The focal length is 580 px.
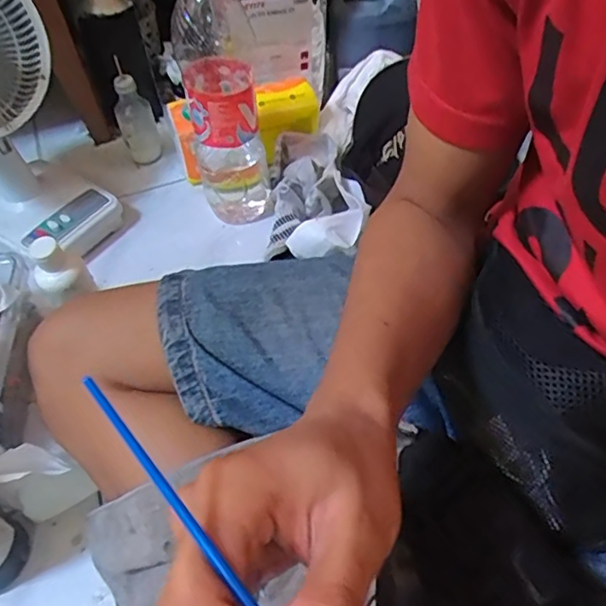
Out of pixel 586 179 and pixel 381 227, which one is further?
pixel 381 227

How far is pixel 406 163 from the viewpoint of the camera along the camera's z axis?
0.42 m

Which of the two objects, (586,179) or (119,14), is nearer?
(586,179)

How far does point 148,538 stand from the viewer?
42.4 cm

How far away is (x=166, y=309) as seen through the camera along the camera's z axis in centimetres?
47.7

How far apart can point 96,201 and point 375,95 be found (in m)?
0.39

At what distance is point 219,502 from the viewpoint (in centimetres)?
17.3

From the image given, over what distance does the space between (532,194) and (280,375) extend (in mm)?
230

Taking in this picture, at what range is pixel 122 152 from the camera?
0.88 metres

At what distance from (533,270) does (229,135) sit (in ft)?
1.34

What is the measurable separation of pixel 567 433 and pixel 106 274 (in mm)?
575

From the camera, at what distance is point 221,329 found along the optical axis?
0.47 meters

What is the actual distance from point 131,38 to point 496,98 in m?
0.76

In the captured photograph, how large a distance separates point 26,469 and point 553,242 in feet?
1.44

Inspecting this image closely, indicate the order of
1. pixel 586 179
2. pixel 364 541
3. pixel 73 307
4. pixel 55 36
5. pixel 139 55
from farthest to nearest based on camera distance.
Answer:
pixel 139 55
pixel 55 36
pixel 73 307
pixel 586 179
pixel 364 541

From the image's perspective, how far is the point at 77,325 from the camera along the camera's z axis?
0.48 metres

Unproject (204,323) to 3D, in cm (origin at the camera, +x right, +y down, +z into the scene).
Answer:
(-8.1, 1.7, 47.6)

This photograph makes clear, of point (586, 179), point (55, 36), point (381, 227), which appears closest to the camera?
point (586, 179)

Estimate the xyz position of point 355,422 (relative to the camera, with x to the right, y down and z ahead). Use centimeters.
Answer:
(2.1, 4.8, 23.1)

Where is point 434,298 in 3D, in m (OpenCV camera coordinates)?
(0.081, -0.003, 0.356)

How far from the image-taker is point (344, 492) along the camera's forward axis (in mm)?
193

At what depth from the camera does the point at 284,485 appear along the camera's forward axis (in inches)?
7.28

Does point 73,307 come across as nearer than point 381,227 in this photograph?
No
